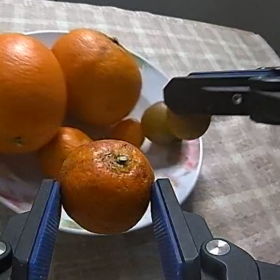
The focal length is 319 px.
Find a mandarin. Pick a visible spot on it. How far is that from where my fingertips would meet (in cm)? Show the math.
Where the fingertips would meet: at (106, 189), depth ~ 13.1 cm
Mandarin: at (107, 194), depth ~ 10.8 cm
Ahead = object depth - fingertip depth = 10.8 - 13.1 = -2.3 cm
Right of the fingertips ~ 0.1 cm
Down from the fingertips ~ -0.4 cm
Total distance = sqrt(ahead**2 + right**2 + down**2) = sqrt((-2.3)**2 + 0.1**2 + (-0.4)**2) = 2.3 cm
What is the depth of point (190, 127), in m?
0.158
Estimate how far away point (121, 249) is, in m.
0.181
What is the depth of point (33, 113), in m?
0.156
